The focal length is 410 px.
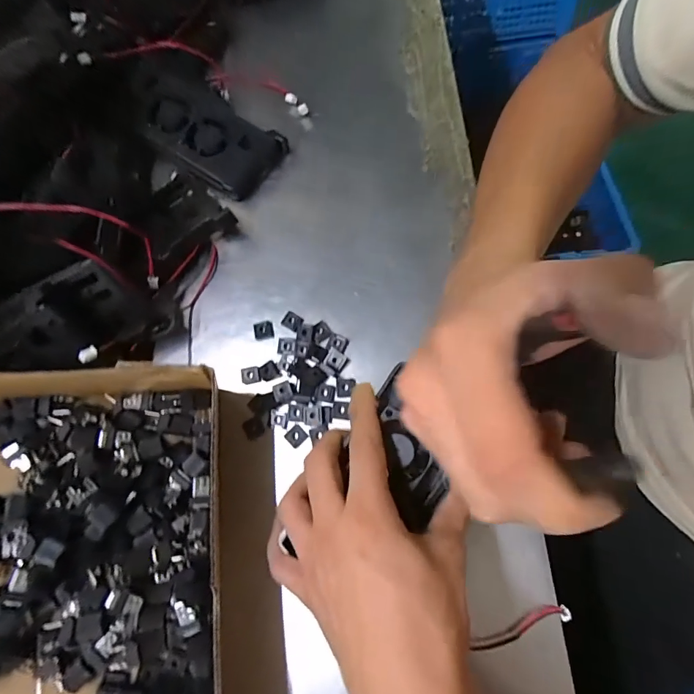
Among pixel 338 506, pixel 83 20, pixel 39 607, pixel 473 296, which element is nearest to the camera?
pixel 473 296

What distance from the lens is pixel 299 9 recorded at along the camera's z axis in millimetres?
396

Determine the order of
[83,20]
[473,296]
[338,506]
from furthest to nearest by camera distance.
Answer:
[83,20] > [338,506] > [473,296]

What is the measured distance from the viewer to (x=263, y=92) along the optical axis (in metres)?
0.394

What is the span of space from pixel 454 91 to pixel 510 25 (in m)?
0.815

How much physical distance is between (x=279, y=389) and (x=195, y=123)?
0.241 m

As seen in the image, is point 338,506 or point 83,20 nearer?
point 338,506

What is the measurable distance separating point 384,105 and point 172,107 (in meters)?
0.185

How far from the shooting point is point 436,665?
0.552ft

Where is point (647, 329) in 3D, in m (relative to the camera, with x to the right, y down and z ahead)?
(0.070, -0.004, 0.096)

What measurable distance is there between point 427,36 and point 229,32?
0.189 metres

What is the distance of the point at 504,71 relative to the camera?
3.223 ft

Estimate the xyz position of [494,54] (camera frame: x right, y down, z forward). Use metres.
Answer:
(0.347, -0.687, 0.971)

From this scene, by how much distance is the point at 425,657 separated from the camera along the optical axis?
6.69 inches

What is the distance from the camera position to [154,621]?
9.97 inches

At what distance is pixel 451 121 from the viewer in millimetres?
346

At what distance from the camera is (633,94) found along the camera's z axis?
250mm

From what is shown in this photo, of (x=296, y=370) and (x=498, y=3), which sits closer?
(x=296, y=370)

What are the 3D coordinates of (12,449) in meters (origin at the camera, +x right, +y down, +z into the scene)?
(-0.212, 0.065, 0.262)

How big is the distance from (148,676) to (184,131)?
0.395 metres

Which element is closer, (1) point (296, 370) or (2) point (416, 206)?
(1) point (296, 370)

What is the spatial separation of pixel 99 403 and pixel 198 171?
0.661 ft

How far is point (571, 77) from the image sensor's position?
25.1 centimetres
